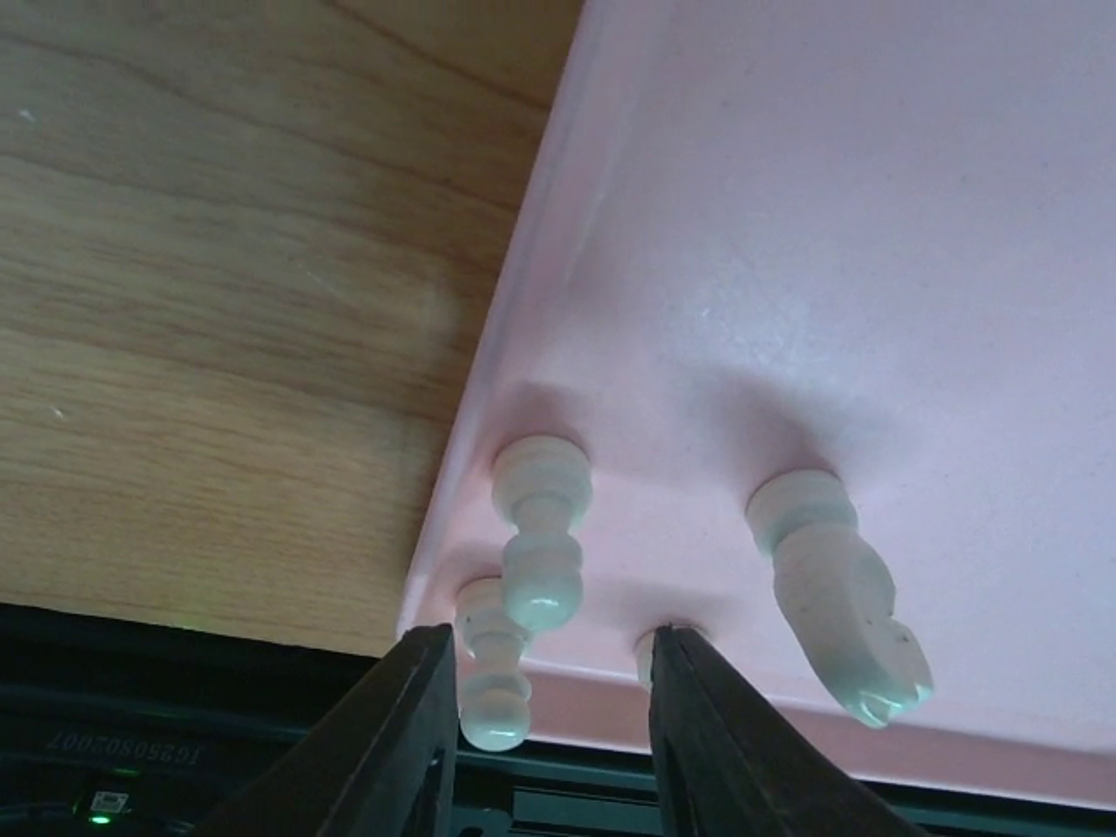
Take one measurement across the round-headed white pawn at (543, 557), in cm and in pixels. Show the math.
True size: about 2.9 cm
Opposite edges: (543, 436), (543, 630)
Apparent size = 630 - 436 = 194 px
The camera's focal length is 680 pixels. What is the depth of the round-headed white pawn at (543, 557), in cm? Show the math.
Distance from the camera = focal length * true size / apparent size = 680 * 2.9 / 194 = 10.2 cm
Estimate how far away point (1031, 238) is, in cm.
8.8
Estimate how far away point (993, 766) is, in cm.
16.9
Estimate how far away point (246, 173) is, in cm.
8.2
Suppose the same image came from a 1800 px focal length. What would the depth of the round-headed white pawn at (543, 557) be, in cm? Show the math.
Distance from the camera = focal length * true size / apparent size = 1800 * 2.9 / 194 = 26.9 cm
